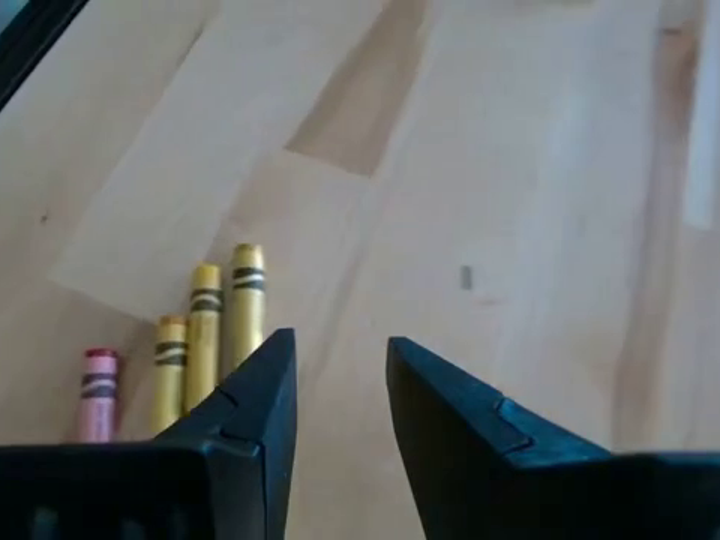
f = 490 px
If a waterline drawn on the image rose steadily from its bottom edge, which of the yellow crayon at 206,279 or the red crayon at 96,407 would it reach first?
the red crayon
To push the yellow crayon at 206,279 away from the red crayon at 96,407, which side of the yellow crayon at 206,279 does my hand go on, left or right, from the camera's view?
left
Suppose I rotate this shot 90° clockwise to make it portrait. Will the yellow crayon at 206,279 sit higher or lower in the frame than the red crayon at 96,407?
lower
